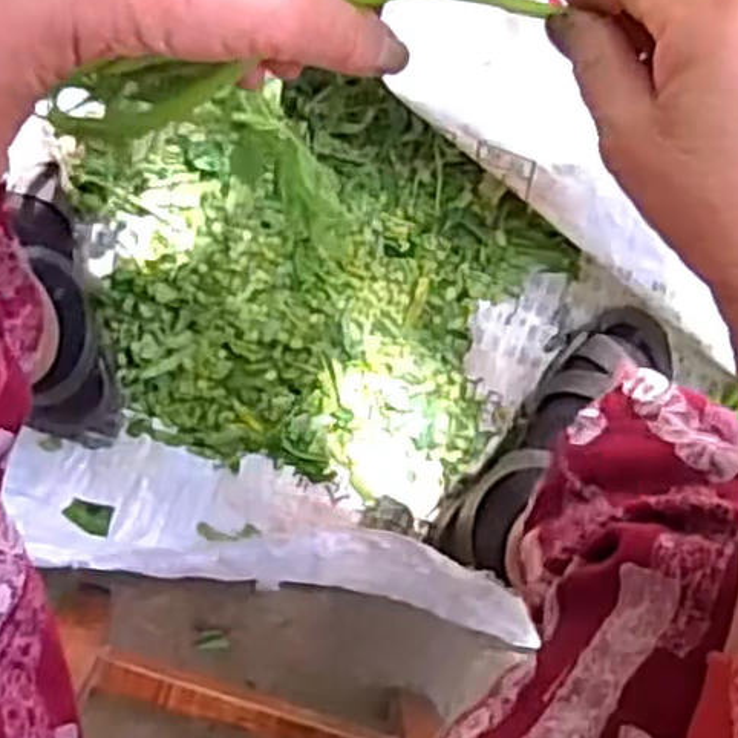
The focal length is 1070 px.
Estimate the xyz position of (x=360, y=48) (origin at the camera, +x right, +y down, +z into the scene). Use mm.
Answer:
(-2, -96, 316)

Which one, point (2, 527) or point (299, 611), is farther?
point (299, 611)

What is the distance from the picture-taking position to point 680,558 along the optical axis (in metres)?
0.376

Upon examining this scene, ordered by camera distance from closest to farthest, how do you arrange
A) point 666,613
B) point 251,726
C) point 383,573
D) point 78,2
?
point 78,2, point 666,613, point 251,726, point 383,573

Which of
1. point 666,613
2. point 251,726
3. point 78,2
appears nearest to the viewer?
point 78,2

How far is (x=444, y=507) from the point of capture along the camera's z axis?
78.2 centimetres

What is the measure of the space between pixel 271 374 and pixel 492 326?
16.6cm

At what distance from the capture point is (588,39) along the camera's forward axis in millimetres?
315

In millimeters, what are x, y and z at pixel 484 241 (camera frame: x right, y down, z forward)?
(86, -95, 785)

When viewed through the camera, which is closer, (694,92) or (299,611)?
(694,92)

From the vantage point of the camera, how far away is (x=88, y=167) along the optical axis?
29.64 inches

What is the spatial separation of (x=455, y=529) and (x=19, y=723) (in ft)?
1.267

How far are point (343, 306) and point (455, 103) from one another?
17.2 cm

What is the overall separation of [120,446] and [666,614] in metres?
0.471

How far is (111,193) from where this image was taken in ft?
2.475

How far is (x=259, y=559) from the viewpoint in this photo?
27.25 inches

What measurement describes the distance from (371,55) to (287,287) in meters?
0.446

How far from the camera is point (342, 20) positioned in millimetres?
305

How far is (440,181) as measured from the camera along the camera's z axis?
77.9cm

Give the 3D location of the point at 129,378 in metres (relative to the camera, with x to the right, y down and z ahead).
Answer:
(-0.168, 0.007, 0.754)

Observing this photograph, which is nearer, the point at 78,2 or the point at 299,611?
the point at 78,2

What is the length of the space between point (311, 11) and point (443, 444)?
51.6 centimetres

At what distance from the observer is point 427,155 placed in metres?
0.776
